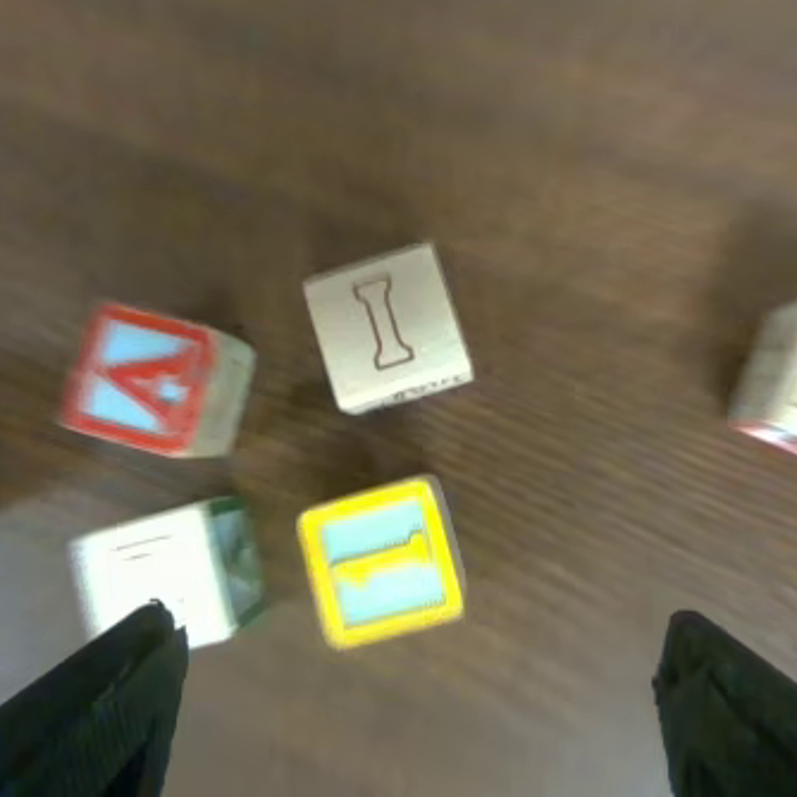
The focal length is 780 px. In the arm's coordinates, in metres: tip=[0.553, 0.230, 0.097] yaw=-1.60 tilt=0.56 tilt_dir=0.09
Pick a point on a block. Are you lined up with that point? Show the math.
Block: pixel (382, 309)
Spot straight below the gripper: (439, 572)
Offset right in the picture ≈ -0.013 m
Offset up in the picture ≈ 0.058 m
Picture right, in the arm's axes = (cos(yaw), sin(yaw)) = (cos(-1.60), sin(-1.60)) = (-0.029, -1.000)
Picture up, in the arm's axes = (-sin(yaw), cos(yaw)) = (1.000, -0.029)
Move = offset right × picture right + offset up × picture up = -0.013 × (-0.029, -1.000) + 0.058 × (1.000, -0.029) = (0.058, 0.011) m
New position = tip + move = (0.553, 0.230) + (0.058, 0.011) = (0.611, 0.241) m
Distance to move = √(0.058² + 0.011²) = 0.059 m
Lined up (within 0.02 m)? 0.059 ≥ 0.02, so no
